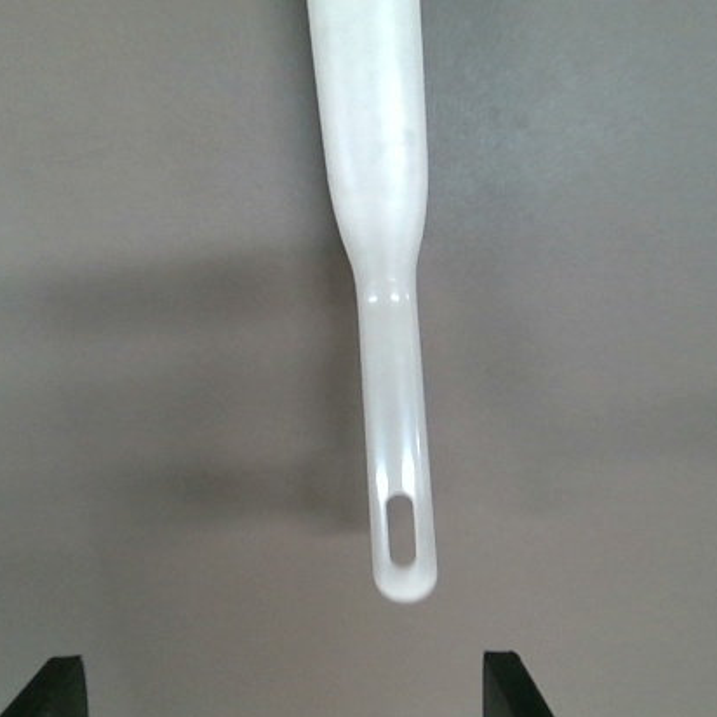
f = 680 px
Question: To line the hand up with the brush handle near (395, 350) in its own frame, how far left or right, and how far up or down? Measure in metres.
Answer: Right by 0.038 m, up by 0.075 m

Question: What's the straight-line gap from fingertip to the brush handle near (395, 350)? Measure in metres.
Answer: Around 0.142 m

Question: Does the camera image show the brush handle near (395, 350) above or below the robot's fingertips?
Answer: Above

